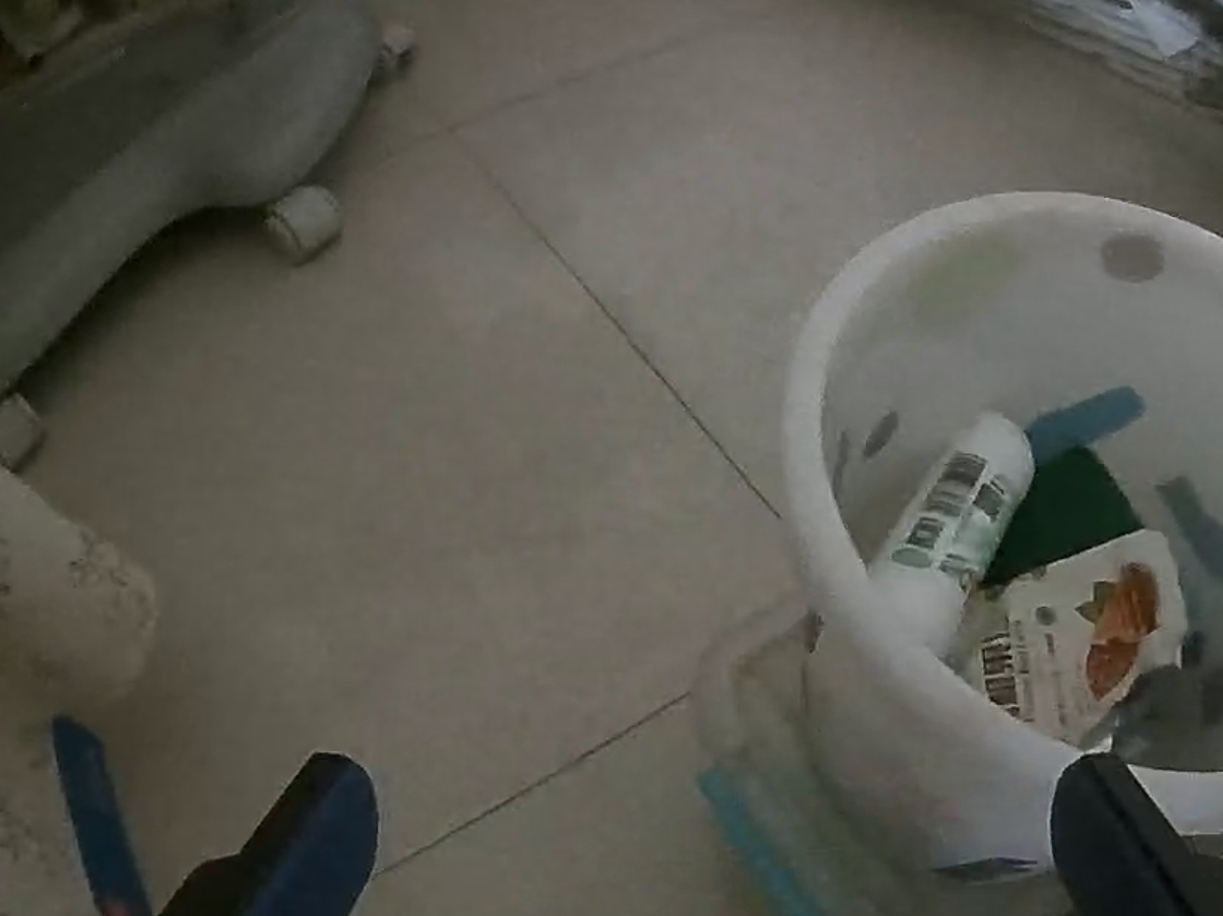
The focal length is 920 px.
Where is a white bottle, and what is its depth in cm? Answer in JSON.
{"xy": [933, 562], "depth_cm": 28.6}
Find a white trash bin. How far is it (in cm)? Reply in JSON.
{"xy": [1031, 307], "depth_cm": 28.5}
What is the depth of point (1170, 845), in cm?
8.3
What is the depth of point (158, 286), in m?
0.699
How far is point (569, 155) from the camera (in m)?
0.767
